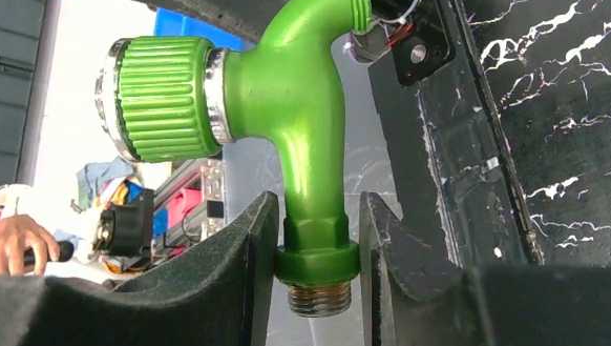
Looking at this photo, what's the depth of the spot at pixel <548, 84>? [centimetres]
The camera is 34.8 cm from the spot at pixel <548, 84>.
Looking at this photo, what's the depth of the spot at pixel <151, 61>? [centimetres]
The camera is 12.7 cm from the spot at pixel <151, 61>.
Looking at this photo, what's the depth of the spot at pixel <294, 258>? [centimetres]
The camera is 13.2 cm from the spot at pixel <294, 258>.
